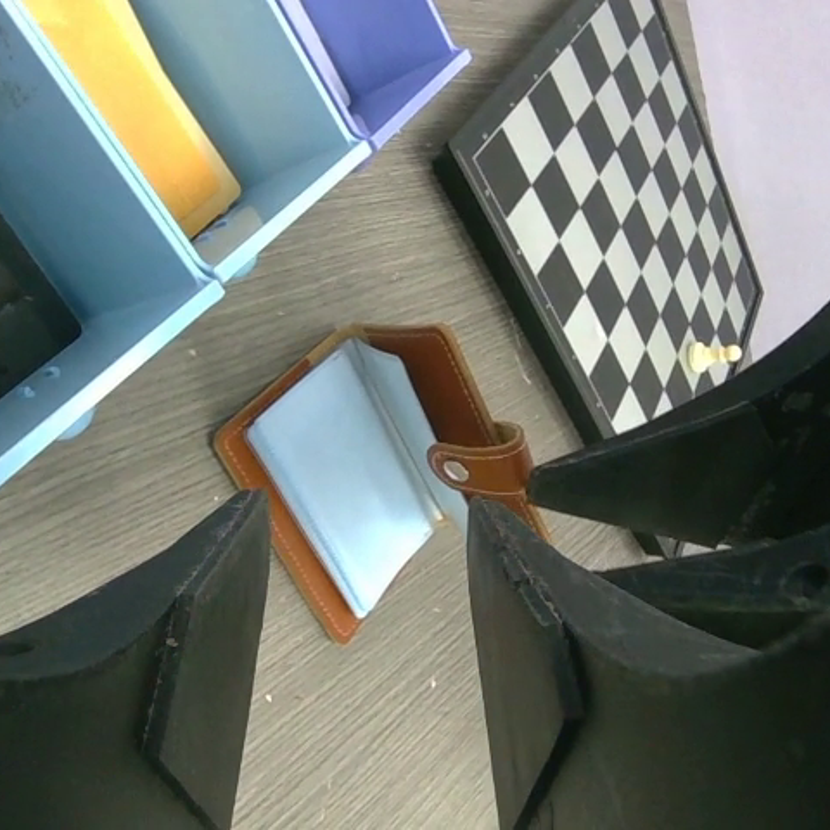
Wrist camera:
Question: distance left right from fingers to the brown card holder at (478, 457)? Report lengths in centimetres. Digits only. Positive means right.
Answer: +3.7

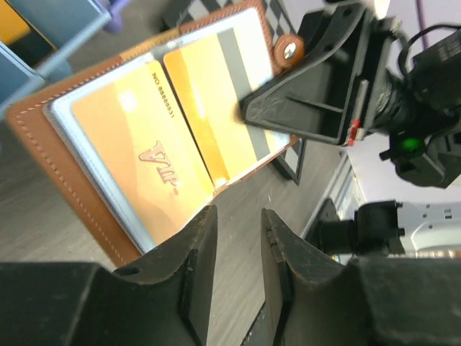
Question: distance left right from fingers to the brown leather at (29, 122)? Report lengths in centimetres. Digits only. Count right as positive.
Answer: -7.6

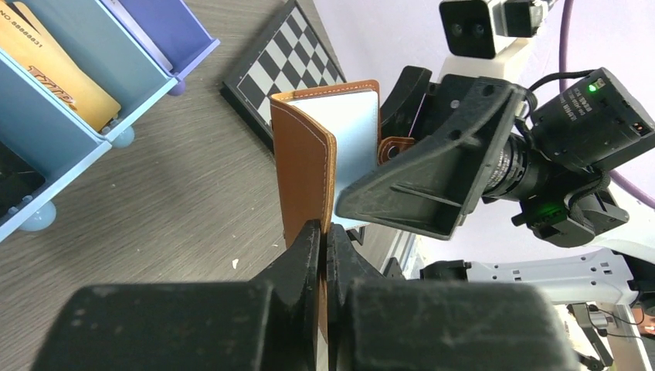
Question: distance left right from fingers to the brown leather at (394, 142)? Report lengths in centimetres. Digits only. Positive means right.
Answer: +4.8

